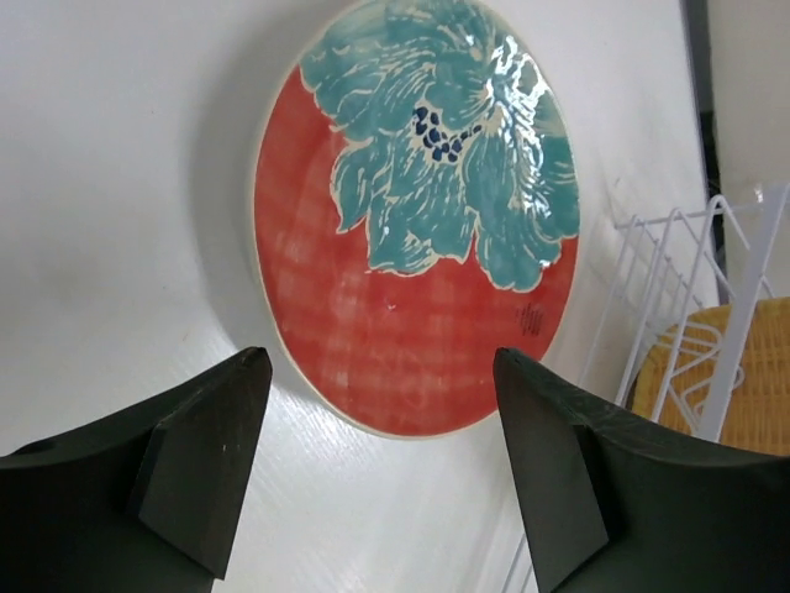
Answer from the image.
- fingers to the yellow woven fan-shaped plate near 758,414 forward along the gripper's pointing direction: 6.0 cm.
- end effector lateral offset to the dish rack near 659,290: 25.6 cm right.
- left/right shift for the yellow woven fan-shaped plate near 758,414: 24.6 cm right.
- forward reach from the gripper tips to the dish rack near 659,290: 21.5 cm.
